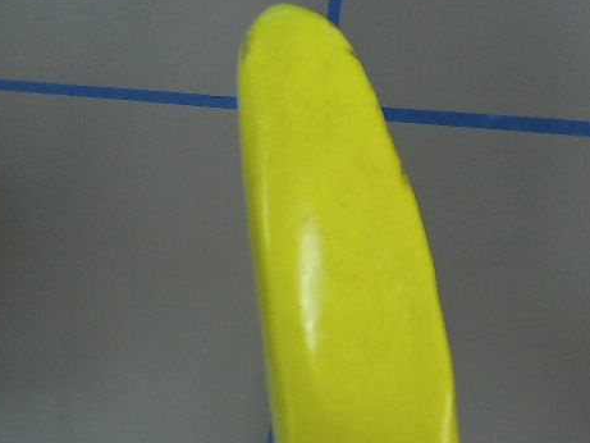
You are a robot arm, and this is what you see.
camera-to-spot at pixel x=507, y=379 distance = 15.4 in.
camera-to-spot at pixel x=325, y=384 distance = 4.6 in.
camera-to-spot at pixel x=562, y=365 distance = 14.9 in.
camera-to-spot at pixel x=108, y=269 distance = 20.4 in.
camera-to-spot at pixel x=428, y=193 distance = 16.5 in.
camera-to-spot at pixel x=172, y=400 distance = 19.2 in.
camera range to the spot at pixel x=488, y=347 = 15.6 in.
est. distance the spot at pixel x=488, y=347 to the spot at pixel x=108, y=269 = 12.7 in.
